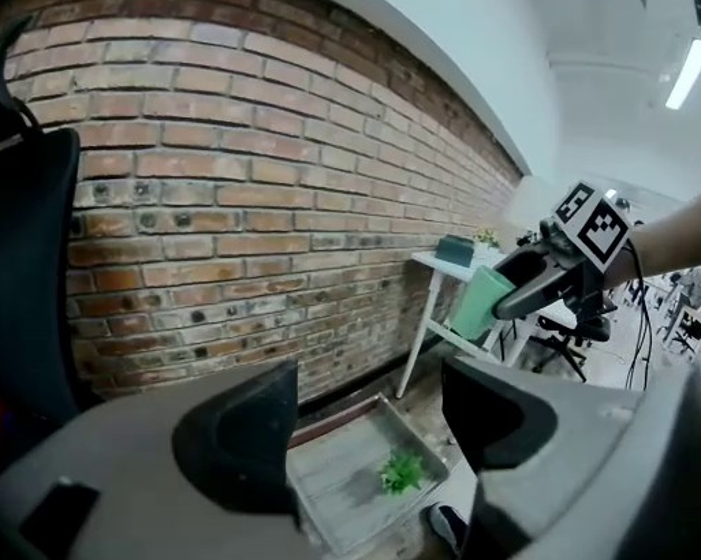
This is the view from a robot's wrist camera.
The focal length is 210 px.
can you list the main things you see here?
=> there's a brick wall, a white table, a tray, a green plant, a cup, a second gripper with printed markers on it, and some chairs.
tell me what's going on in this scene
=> this is an indoor room with a brick wall, seen from just behind a gripper's jaws. another gripper with black and white markers is holding a light green cup, and someone's arm is reaching in from the right. below, a tray with a small green plant sits on the floor, and a white table stands by the wall.
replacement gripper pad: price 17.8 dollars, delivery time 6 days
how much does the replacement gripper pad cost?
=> the replacement gripper pad costs 17.8 dollars.
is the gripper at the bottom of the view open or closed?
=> it's open
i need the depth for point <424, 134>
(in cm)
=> Around 63.3 cm.
